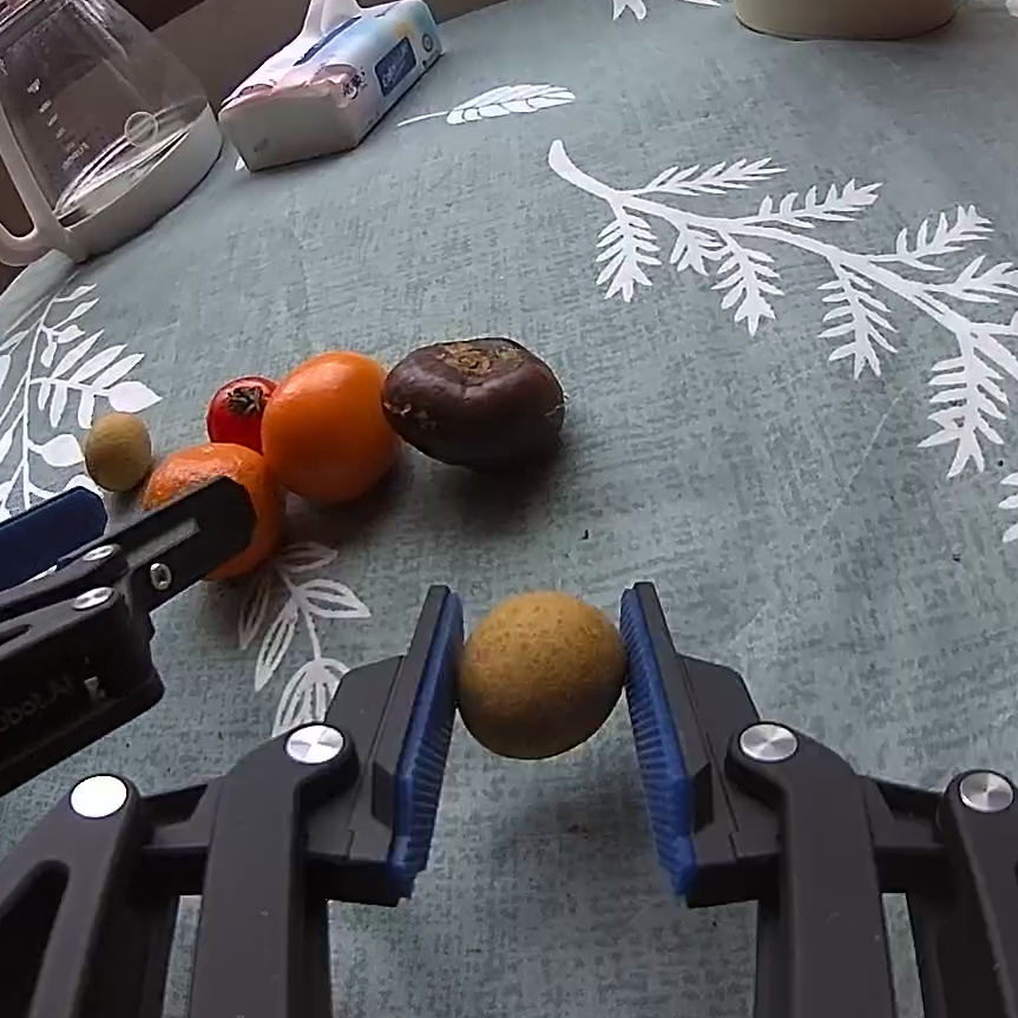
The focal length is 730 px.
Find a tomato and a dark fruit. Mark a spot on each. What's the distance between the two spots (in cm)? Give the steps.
Tomato: at (236, 412), depth ≈ 19.6 cm
Dark fruit: at (465, 401), depth ≈ 16.4 cm
Gap in the image plane ≈ 7.0 cm
Depth gap = 19.6 - 16.4 = 3.2 cm
Distance = sqrt(gap in the image plane^2 + depth gap^2) = sqrt(7.0^2 + 3.2^2) = 7.7 cm
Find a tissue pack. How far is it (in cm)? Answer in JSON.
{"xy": [327, 86], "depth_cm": 35.1}
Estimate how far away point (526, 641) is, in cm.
10.6
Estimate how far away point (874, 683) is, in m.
0.117
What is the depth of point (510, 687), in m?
0.103
